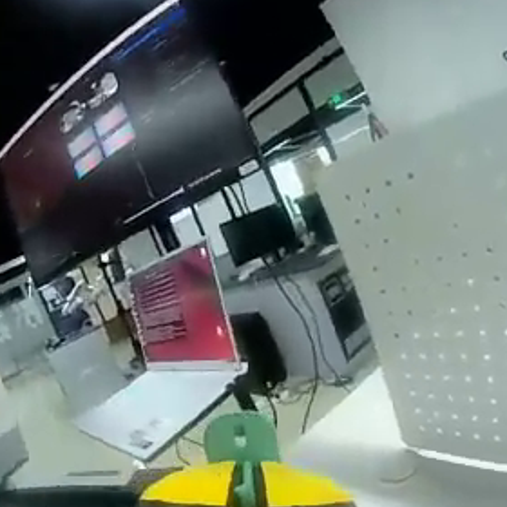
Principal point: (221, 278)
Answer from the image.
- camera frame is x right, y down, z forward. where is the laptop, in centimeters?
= (-13.3, 2.5, 77.6)
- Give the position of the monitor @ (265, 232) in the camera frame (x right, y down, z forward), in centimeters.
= (18.3, -40.1, 299.0)
